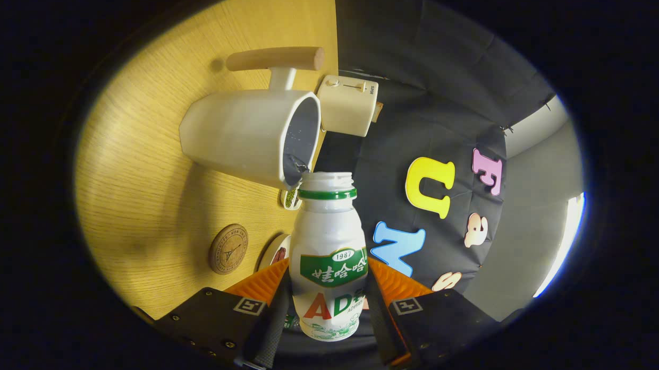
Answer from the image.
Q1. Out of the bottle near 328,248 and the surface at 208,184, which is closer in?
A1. the bottle near 328,248

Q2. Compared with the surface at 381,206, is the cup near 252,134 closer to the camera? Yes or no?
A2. yes

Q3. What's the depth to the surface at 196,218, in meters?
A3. 0.130 m

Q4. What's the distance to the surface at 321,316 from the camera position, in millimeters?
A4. 90 mm

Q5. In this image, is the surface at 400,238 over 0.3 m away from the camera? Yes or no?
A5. yes

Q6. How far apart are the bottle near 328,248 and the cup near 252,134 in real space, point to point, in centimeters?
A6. 8.2 cm

